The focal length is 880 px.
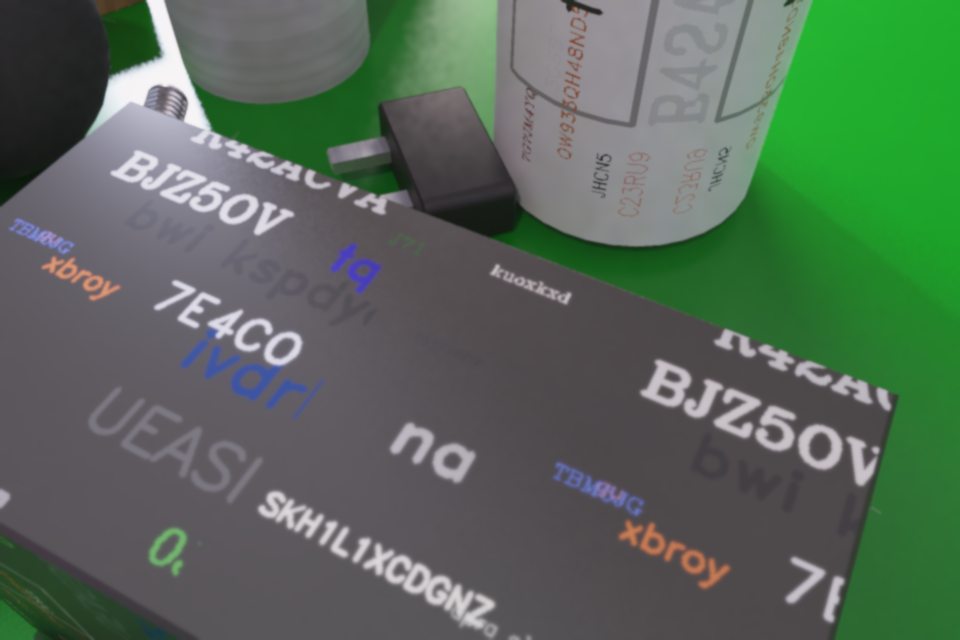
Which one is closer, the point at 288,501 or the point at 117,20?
the point at 288,501

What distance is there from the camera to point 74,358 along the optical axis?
10.7 centimetres

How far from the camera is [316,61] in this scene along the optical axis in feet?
0.850

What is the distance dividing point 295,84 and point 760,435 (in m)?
0.200

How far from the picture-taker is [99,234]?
0.393 feet

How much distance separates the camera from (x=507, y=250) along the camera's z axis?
0.119m

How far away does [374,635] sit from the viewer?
3.41 inches

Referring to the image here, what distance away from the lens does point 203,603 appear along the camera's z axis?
0.088 meters

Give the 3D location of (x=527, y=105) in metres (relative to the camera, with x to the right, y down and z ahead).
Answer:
(0.011, -0.050, 0.205)

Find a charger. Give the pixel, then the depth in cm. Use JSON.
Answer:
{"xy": [438, 161], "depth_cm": 22.3}

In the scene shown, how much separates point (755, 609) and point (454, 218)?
145mm

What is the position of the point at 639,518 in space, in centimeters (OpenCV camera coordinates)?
(1.7, 2.1, 9.5)

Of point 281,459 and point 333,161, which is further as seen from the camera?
point 333,161

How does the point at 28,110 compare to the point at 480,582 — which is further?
the point at 28,110

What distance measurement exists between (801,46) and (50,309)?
0.251 m

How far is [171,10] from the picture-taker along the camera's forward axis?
0.252m

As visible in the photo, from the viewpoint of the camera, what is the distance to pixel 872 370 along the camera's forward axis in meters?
0.206

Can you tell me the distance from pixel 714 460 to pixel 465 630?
3.4 centimetres
